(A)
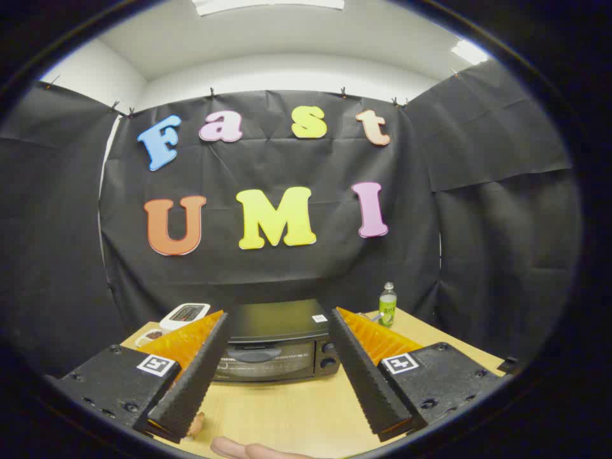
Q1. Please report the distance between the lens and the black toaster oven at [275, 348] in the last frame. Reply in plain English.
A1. Measured from the camera, the black toaster oven at [275, 348] in the last frame is 34.3cm away.

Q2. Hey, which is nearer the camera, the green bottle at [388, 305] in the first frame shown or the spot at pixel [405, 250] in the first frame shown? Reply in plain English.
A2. Of the green bottle at [388, 305] in the first frame shown and the spot at pixel [405, 250] in the first frame shown, the lower depth value goes to the green bottle at [388, 305] in the first frame shown.

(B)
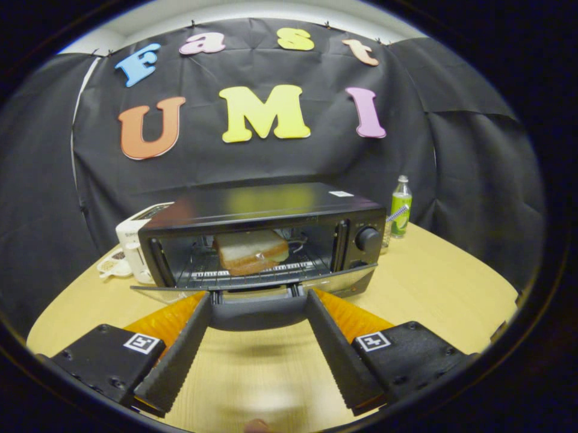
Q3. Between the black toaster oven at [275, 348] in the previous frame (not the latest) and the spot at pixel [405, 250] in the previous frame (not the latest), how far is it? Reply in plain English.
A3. The direct distance between the spot at pixel [405, 250] in the previous frame (not the latest) and the black toaster oven at [275, 348] in the previous frame (not the latest) works out to 84.2cm.

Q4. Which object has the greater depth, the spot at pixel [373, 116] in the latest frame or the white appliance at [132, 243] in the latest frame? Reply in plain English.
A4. Comparing the white appliance at [132, 243] in the latest frame and the spot at pixel [373, 116] in the latest frame, the more distant object is the spot at pixel [373, 116] in the latest frame.

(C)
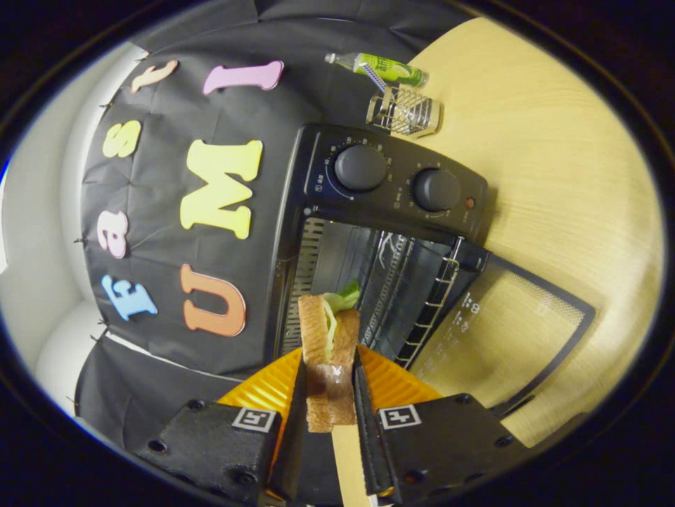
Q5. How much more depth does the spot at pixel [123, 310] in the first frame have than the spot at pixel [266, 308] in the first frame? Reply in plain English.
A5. The spot at pixel [123, 310] in the first frame is farther from the camera than the spot at pixel [266, 308] in the first frame by 10.4cm.

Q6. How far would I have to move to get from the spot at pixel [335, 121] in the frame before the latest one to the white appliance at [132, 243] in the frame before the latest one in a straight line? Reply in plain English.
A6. The 3D distance between the spot at pixel [335, 121] in the frame before the latest one and the white appliance at [132, 243] in the frame before the latest one comes to 82.4cm.

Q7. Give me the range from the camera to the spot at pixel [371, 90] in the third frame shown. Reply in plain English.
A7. The spot at pixel [371, 90] in the third frame shown appears at a camera distance of 53.9cm.

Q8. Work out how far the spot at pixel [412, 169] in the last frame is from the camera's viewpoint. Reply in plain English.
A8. The depth of the spot at pixel [412, 169] in the last frame is 16.6cm.

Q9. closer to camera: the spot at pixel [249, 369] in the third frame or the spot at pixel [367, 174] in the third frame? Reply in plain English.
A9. Between the spot at pixel [367, 174] in the third frame and the spot at pixel [249, 369] in the third frame, the nearer to the camera turns out to be the spot at pixel [367, 174] in the third frame.

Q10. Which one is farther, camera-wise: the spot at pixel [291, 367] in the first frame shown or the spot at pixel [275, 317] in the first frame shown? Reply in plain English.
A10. Out of the spot at pixel [291, 367] in the first frame shown and the spot at pixel [275, 317] in the first frame shown, the one further from the camera is the spot at pixel [275, 317] in the first frame shown.

